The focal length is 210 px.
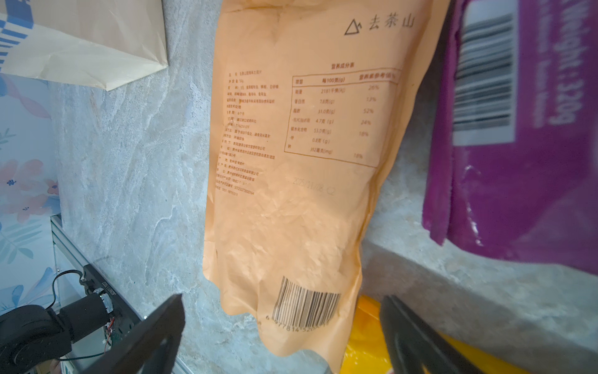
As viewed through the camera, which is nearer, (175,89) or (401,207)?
(401,207)

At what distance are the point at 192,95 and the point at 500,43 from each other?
0.237 m

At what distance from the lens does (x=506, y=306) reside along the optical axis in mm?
125

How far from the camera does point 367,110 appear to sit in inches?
4.67

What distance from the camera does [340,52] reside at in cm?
12.7

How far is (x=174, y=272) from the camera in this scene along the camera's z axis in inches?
11.59

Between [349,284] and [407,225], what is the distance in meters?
0.056

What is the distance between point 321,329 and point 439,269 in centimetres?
8.9

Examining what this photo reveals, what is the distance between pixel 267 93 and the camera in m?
0.161

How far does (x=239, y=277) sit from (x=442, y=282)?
14.4cm

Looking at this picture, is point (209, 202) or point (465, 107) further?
point (209, 202)

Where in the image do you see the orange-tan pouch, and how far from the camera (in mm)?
(290, 194), 148 mm

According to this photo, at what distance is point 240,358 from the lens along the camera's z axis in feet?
0.827

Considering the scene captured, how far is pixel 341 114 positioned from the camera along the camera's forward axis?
129mm

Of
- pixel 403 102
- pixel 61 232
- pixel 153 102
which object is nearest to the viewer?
pixel 403 102

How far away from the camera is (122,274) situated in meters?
0.380

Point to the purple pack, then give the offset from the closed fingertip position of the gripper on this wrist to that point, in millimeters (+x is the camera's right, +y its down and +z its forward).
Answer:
(517, 162), offset (83, -59, -20)

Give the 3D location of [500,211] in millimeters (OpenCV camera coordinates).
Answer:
(84, 9, 82)

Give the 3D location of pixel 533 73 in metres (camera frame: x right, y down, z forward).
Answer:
(0.081, -0.035, 0.068)
